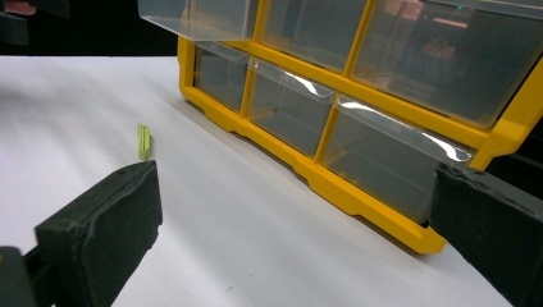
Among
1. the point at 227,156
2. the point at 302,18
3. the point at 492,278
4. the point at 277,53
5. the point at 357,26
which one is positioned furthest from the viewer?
the point at 227,156

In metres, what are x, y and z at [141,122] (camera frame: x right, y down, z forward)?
(-0.165, -0.039, 0.353)

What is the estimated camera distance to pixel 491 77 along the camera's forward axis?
191mm

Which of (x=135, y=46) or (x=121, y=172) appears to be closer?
(x=121, y=172)

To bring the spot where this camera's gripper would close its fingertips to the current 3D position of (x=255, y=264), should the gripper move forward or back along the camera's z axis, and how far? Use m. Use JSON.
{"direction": "forward", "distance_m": 0.095}

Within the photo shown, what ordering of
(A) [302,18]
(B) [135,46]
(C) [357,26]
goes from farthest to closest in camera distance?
(B) [135,46] → (A) [302,18] → (C) [357,26]

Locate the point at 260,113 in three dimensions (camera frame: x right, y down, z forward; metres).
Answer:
(-0.013, -0.050, 0.347)

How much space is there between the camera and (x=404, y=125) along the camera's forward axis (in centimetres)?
22.5

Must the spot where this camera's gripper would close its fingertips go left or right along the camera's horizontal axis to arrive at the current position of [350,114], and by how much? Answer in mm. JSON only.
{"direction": "right", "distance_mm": 63}

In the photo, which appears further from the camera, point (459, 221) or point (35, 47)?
point (35, 47)

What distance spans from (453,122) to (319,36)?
0.14 metres

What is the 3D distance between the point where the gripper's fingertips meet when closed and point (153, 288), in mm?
131

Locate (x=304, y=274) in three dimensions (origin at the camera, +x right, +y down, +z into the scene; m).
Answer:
(0.025, 0.091, 0.209)

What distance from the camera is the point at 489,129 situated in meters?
0.20

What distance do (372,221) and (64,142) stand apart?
317 mm

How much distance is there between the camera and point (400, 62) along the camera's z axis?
226mm

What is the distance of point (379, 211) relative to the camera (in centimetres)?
25.3

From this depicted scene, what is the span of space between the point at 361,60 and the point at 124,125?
279 mm

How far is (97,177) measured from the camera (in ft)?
0.83

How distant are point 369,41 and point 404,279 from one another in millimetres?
201

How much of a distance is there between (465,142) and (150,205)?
0.22 meters

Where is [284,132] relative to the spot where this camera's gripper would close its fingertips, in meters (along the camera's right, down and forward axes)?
(0.007, -0.031, 0.215)

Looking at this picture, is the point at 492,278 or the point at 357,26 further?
the point at 357,26

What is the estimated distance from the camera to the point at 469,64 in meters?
0.20

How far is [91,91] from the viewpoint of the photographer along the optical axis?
399 millimetres

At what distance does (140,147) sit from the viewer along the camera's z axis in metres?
0.29

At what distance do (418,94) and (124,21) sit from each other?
56.9 cm
